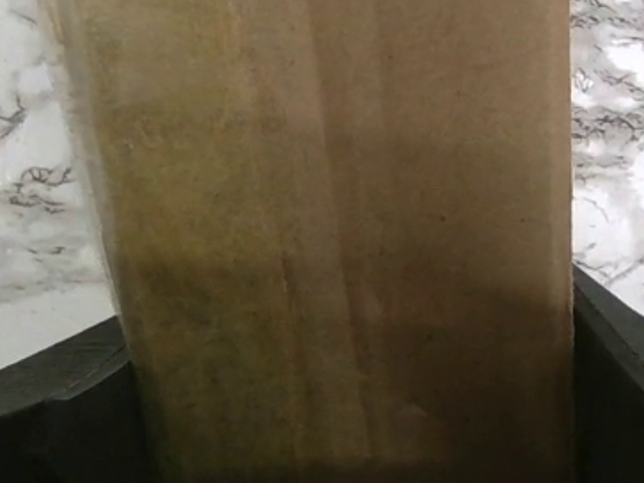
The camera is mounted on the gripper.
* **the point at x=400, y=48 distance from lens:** 8 centimetres
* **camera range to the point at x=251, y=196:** 9 centimetres
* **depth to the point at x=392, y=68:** 8 centimetres
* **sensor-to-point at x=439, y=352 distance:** 10 centimetres
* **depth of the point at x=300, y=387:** 10 centimetres
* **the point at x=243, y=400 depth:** 10 centimetres
